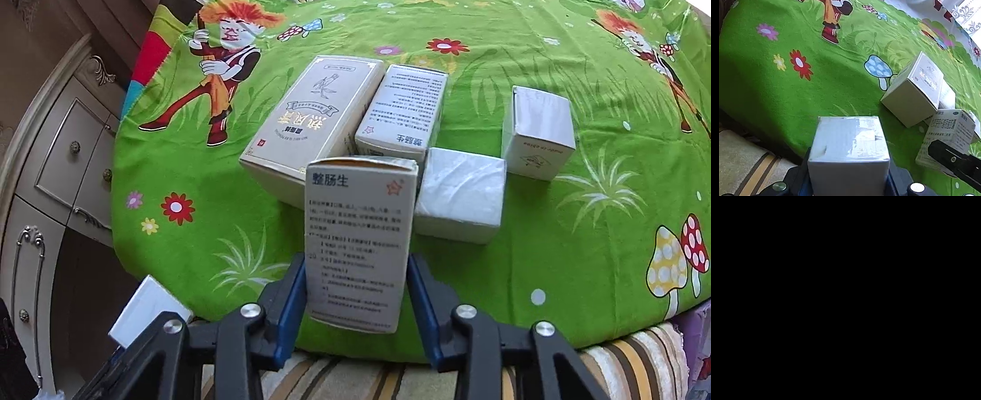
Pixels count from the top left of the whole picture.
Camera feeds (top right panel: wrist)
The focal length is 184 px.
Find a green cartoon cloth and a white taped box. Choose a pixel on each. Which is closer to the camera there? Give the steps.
Green cartoon cloth: pixel (790, 65), depth ≈ 17.7 cm
White taped box: pixel (848, 145), depth ≈ 9.4 cm
Compare the depths: 9.4 < 17.7
Closer: white taped box
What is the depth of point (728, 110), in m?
0.15
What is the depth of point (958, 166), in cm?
13.0
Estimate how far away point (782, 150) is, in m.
0.16
